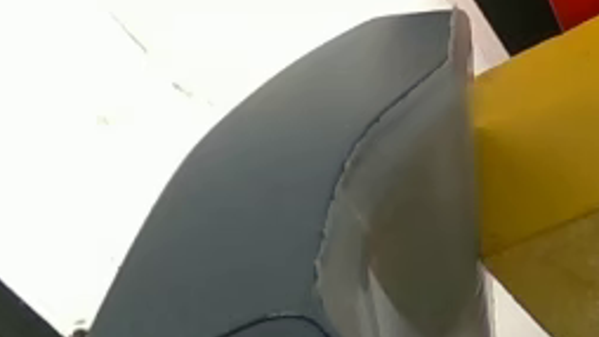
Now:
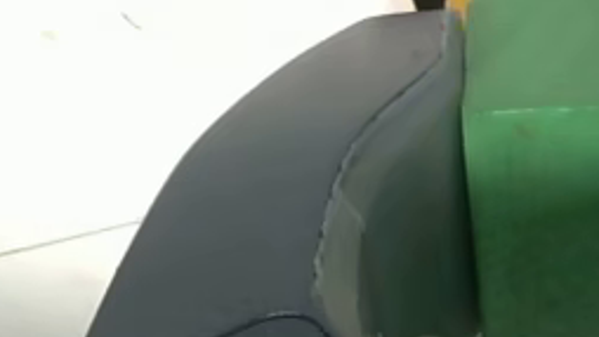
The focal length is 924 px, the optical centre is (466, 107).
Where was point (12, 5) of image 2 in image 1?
[59, 99]
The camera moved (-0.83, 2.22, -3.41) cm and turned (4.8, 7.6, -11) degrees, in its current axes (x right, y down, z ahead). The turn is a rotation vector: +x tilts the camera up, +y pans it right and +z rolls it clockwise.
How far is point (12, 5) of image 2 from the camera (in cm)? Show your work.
Match in image 1: (59, 99)
Lens distortion: small
Without the rotation = (59, 99) rotated by (-4.8, -7.6, 11) degrees = (-94, 83)
Parallax in x = -94 - 12 = -106 px
Pixels from centre = -94 - 466 = -560 px
Depth = (focal length * move right - pixels from centre * move ahead) / parallax = (924 * (-0.83) - (-560) * (-3.41)) / (-106) = (-766.92 - 1909.6) / (-106) = -2676.52 / (-106) = 25.3 cm
